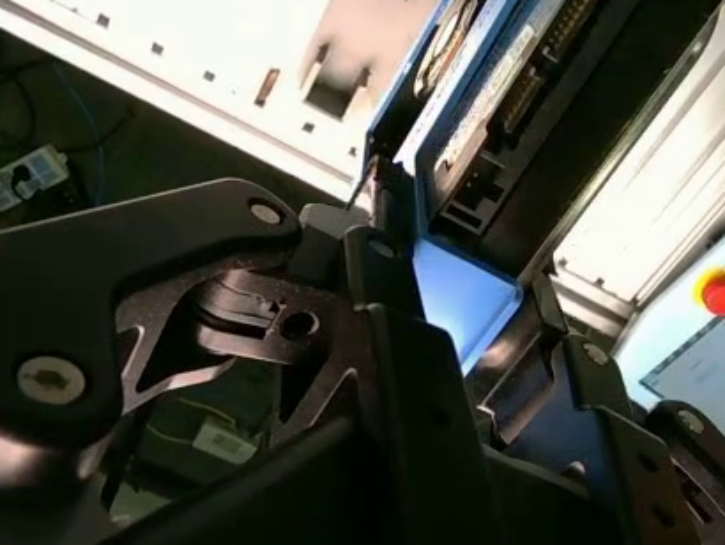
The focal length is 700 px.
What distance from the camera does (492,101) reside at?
13.0 centimetres

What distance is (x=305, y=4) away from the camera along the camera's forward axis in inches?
19.29

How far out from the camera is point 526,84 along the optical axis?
4.91 inches

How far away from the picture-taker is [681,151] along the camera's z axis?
1.743ft

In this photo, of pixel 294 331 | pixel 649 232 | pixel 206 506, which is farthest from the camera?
pixel 649 232

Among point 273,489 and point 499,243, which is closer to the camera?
point 273,489

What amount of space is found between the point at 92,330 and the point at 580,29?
9.3 cm

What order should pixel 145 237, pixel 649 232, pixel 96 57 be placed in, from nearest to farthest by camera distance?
1. pixel 145 237
2. pixel 96 57
3. pixel 649 232

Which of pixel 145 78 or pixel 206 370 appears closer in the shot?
pixel 206 370

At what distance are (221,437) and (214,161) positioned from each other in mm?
727

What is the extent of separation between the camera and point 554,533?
3.27 inches

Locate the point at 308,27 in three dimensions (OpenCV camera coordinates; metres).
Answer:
(-0.038, -0.173, 0.498)

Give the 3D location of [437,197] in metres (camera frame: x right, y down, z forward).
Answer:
(0.015, -0.015, 0.138)

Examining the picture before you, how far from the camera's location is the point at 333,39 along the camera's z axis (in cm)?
49.5

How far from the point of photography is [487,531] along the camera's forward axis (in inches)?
2.81

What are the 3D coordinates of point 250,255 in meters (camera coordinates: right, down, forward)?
(-0.016, -0.002, 0.104)

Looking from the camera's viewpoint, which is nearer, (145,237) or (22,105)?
(145,237)

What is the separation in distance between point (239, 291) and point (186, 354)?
1.2 cm

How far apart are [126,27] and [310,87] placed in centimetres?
13.7

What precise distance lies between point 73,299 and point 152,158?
1.418 m

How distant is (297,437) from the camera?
81 millimetres

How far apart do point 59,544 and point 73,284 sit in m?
0.028

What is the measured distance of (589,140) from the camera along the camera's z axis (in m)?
0.127
